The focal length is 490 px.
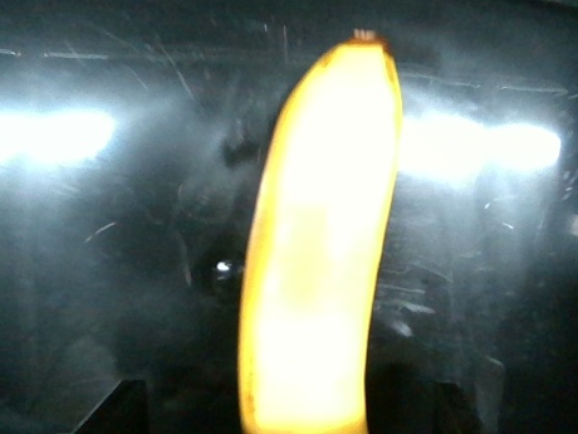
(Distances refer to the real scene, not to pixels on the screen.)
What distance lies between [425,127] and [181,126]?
3.12 inches

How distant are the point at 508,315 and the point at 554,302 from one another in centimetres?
1.7

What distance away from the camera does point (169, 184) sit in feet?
0.525

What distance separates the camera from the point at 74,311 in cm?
16.2

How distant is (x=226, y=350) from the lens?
16.2 centimetres

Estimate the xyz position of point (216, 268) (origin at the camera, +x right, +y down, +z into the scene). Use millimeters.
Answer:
(-23, 17, 161)

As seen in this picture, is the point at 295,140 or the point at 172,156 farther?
the point at 172,156

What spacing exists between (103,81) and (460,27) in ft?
0.382

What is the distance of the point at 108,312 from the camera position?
0.162 meters

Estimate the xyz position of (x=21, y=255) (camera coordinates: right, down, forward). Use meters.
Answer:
(-0.086, 0.013, 0.161)

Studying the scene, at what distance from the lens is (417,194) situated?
6.27 inches

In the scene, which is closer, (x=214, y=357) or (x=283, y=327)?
(x=283, y=327)

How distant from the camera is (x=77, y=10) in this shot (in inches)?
6.21

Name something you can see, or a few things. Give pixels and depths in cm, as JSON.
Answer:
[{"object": "banana", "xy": [322, 269], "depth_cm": 12.0}, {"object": "box floor", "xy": [65, 293], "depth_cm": 16.2}]

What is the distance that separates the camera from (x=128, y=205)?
0.160 m

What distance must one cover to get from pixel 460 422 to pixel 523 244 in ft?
0.225

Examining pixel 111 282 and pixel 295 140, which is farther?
pixel 111 282

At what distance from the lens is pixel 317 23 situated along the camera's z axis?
15.7cm
